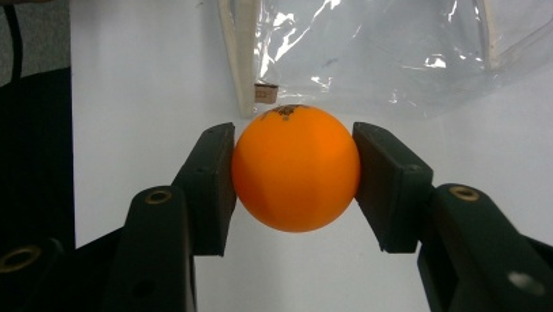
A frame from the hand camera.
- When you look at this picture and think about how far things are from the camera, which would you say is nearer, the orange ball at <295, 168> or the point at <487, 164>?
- The orange ball at <295, 168> is closest.
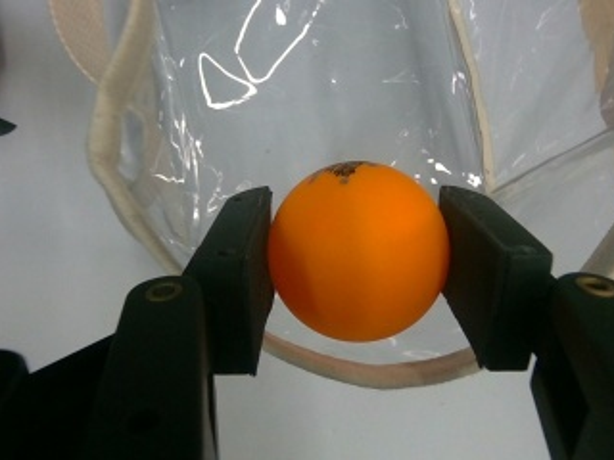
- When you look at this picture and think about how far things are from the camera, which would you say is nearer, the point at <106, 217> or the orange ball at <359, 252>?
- The orange ball at <359, 252> is closest.
